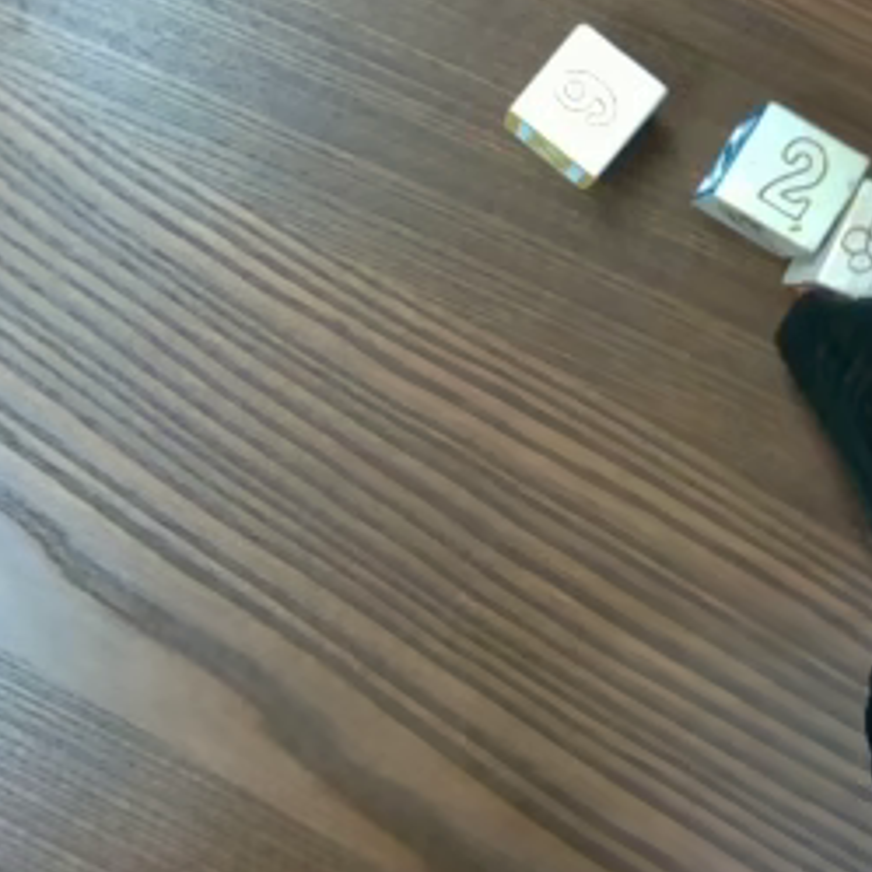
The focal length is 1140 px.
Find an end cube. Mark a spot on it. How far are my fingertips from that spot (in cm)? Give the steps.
Where the fingertips would meet: pixel (346, 684), depth ~ 9.5 cm
End cube: pixel (586, 106), depth ~ 29.6 cm
Forward = object depth - fingertip depth = 29.6 - 9.5 = 20.1 cm
Right of the fingertips ~ 6.1 cm
Down from the fingertips ~ -7.9 cm
Straight-line distance = sqrt(forward**2 + right**2 + down**2) = sqrt(20.1**2 + 6.1**2 + (-7.9)**2) = 22.4 cm
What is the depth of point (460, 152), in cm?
32.8
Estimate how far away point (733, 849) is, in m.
0.318
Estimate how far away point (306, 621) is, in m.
0.328
